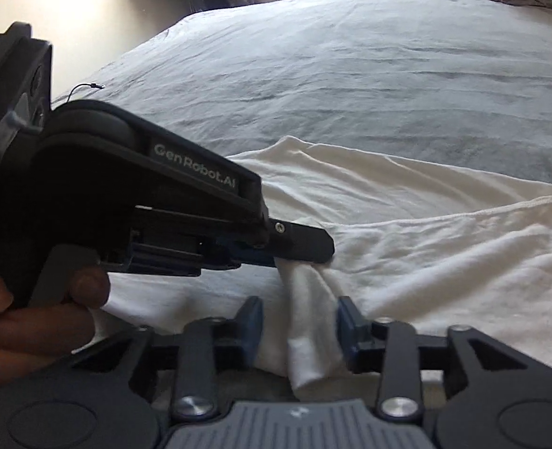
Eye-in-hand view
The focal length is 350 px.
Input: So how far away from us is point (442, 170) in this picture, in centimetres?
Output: 22.2
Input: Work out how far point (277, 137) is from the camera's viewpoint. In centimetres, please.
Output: 33.2
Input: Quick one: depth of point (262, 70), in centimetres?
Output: 52.1
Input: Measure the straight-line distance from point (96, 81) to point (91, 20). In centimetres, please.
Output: 119.1
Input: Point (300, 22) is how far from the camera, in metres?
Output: 0.821
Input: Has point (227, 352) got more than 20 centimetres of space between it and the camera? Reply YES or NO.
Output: NO
